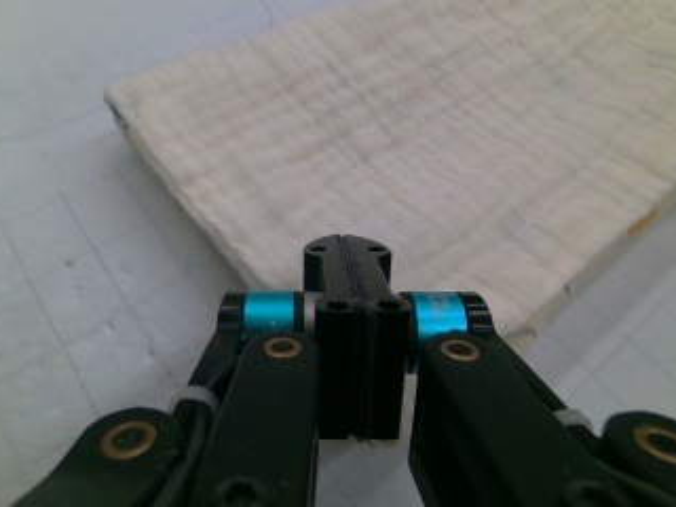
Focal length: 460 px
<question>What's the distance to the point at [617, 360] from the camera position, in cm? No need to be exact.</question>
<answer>Roughly 14cm.</answer>
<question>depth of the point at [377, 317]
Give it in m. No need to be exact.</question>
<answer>Roughly 0.08m.</answer>
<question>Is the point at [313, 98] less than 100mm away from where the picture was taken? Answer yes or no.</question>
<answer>No.</answer>
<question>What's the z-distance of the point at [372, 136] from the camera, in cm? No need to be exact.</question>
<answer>Roughly 17cm.</answer>
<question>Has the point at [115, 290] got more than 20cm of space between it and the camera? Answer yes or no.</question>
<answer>No.</answer>
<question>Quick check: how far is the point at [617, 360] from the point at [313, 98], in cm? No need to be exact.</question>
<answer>Roughly 13cm.</answer>
